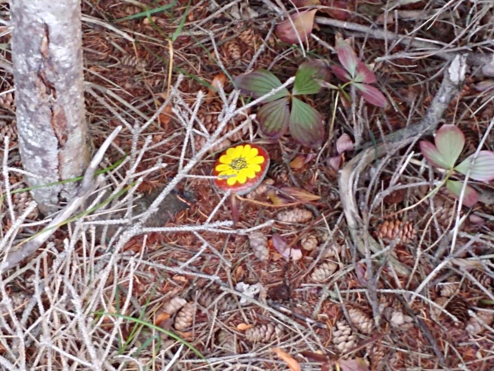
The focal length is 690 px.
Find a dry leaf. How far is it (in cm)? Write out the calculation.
Location: (299, 27)
Opposite edges: (280, 38), (316, 10)
Size in the image = √((316 - 280)² + (38 - 10)²) = 46 px
True size ≈ 5.6 cm
Depth = focal length · true size / size in the image = 690 · 5.6 / 46 = 84.0 cm
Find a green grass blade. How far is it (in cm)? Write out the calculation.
Location: (157, 329)
Opposite edges: (92, 311), (208, 362)
Size in the image = √((208 - 92)² + (362 - 311)²) = 127 px
True size ≈ 13.4 cm
Depth = focal length · true size / size in the image = 690 · 13.4 / 127 = 72.8 cm
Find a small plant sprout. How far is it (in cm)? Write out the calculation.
Location: (288, 103)
Opposite edges: (251, 72), (323, 133)
Size in the image = √((323 - 251)² + (133 - 72)²) = 94 px
True size ≈ 11.3 cm
Depth = focal length · true size / size in the image = 690 · 11.3 / 94 = 82.9 cm
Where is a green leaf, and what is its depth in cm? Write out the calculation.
Location: (260, 84)
Opposite edges: (234, 78), (289, 92)
Size in the image = √((289 - 234)² + (92 - 78)²) = 57 px
True size ≈ 6.7 cm
Depth = focal length · true size / size in the image = 690 · 6.7 / 57 = 81.1 cm
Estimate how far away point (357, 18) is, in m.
0.87
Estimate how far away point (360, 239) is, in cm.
81.6
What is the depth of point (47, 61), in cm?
65.6
